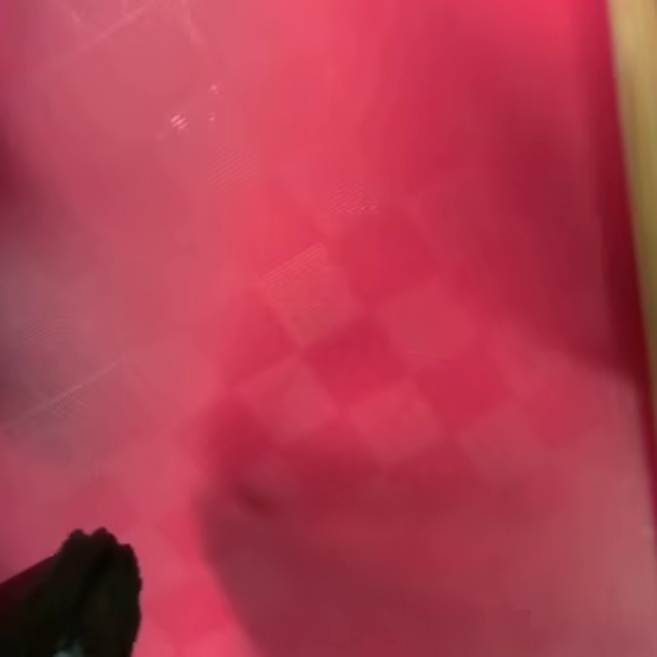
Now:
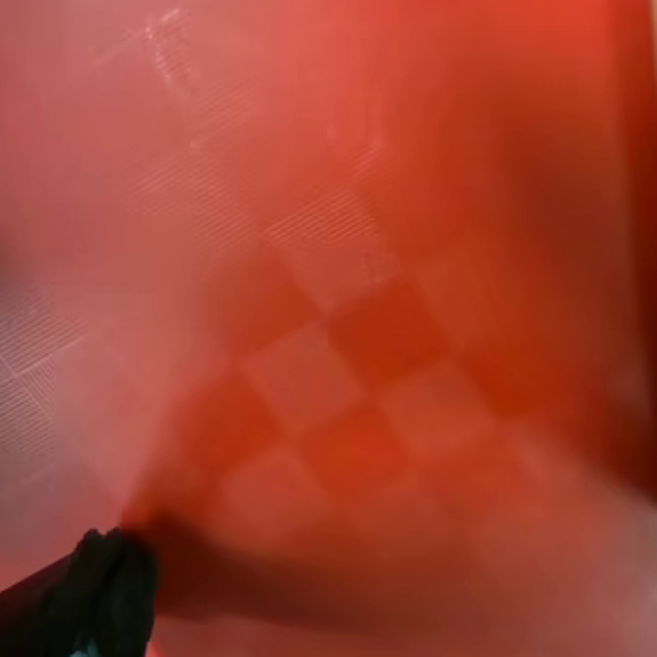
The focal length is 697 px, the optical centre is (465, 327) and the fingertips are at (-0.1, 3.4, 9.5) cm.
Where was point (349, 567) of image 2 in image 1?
[353, 466]
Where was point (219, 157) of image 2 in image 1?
[236, 97]
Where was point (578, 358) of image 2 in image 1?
[547, 270]
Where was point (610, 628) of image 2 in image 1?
[582, 517]
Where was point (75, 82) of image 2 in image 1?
[113, 32]
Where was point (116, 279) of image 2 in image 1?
[146, 210]
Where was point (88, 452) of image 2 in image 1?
[123, 365]
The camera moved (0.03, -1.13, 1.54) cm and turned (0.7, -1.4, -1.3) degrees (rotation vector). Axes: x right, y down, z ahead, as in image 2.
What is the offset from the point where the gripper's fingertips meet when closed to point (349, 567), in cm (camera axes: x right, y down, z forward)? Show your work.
Match in image 1: (353, 466)
Lens distortion: small
With the camera's turn undone = (353, 466) rotated by (-0.7, 1.4, 1.3) degrees = (367, 472)
Parallax in y = 472 − 567 = -95 px
Pixels from centre = 472 − 327 = 145 px
Depth = (focal length × move down − pixels from centre × move ahead) / parallax = (697 × (-1.13) − 145 × 1.54) / (-95) = (-787.61 − 223.3) / (-95) = -1010.91 / (-95) = 10.6 cm
Right of the camera = (x − centre x) × depth / focal length = (349 − 465) × 10.6 / 697 = -1.8 cm
Down from the camera = (y − centre y) × depth / focal length = (567 − 327) × 10.6 / 697 = 3.6 cm
From the fingertips = (right, down, depth) − fingertips = (-1.8, 3.6, 10.6) − (-0.1, 3.4, 9.5) = (-1.7, 0.2, 1.1) cm
Between the fingers? maybe
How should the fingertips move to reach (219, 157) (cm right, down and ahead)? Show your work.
Match in image 1: (236, 97)
Lens distortion: small
With the camera's turn undone = (236, 97) rotated by (-0.7, 1.4, 1.3) degrees = (261, 103)
Parallax in y = 103 − 157 = -54 px
Pixels from centre = 103 − 327 = -224 px
Depth = (focal length × move down − pixels from centre × move ahead) / parallax = (697 × (-1.13) − (-224) × 1.54) / (-54) = (-787.61 − (-344.96)) / (-54) = -442.65 / (-54) = 8.2 cm
Right of the camera = (x − centre x) × depth / focal length = (219 − 465) × 8.2 / 697 = -2.9 cm
Down from the camera = (y − centre y) × depth / focal length = (157 − 327) × 8.2 / 697 = -2.0 cm
From the fingertips = (right, down, depth) − fingertips = (-2.9, -2.0, 8.2) − (-0.1, 3.4, 9.5) = (-2.8, -5.4, -1.3) cm
Between the fingers? no
